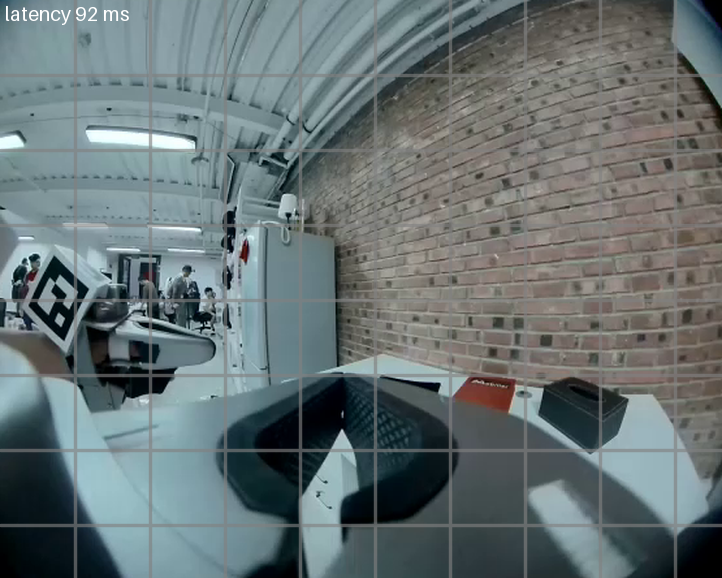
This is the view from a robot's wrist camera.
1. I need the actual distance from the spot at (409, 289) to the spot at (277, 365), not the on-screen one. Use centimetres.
Looks like 84.7 cm.
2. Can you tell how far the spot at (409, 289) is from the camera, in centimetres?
98.0 cm, roughly.
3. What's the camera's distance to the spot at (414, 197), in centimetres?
Somewhere near 92.1 cm.
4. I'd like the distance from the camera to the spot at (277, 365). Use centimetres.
About 104.5 cm.
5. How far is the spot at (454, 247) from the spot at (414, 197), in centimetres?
approx 33.9 cm
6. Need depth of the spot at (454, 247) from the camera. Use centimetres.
Close to 79.4 cm.
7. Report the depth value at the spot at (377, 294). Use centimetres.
Close to 114.0 cm.
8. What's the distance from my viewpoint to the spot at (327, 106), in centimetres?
I'd estimate 107.9 cm.
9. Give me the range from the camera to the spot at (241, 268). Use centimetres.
I'd say 127.6 cm.
